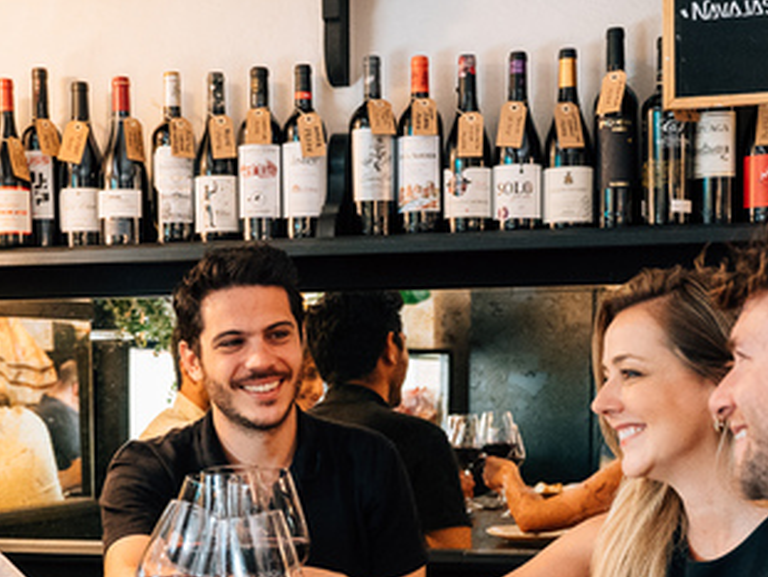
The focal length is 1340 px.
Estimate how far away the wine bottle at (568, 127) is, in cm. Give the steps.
Edges: (568, 48), (568, 227)
True size ≈ 39.5 cm
Apparent size = 227 − 48 = 179 px
Distance = focal length × true size / apparent size = 1340 × 39.5 / 179 = 295.7 cm
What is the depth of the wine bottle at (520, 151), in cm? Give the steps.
Edges: (514, 51), (518, 230)
True size ≈ 39.0 cm
Apparent size = √((518 − 514)² + (230 − 51)²) = 179 px
Distance = focal length × true size / apparent size = 1340 × 39.0 / 179 = 292.0 cm
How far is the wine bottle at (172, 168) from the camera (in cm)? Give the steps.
Edges: (173, 71), (172, 242)
True size ≈ 39.6 cm
Apparent size = √((173 − 172)² + (242 − 71)²) = 171 px
Distance = focal length × true size / apparent size = 1340 × 39.6 / 171 = 310.3 cm
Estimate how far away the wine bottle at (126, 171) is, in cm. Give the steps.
Edges: (123, 76), (123, 244)
True size ≈ 39.9 cm
Apparent size = 244 − 76 = 168 px
Distance = focal length × true size / apparent size = 1340 × 39.9 / 168 = 318.2 cm
